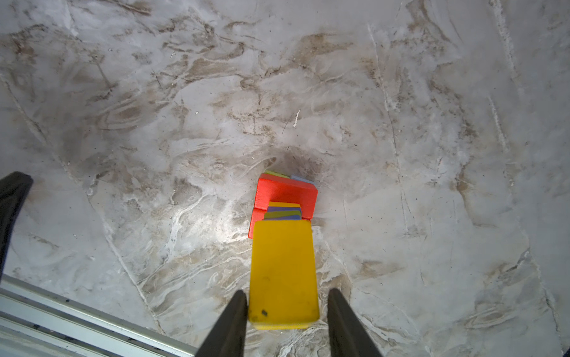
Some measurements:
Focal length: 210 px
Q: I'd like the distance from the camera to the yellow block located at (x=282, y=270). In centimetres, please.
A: 9.2
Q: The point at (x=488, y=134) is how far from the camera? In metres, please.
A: 0.250
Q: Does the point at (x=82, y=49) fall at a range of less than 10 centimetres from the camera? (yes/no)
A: no
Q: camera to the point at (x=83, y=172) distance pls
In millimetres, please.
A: 247
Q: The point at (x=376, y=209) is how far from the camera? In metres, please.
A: 0.262
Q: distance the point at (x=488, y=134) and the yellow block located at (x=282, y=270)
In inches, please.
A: 11.9
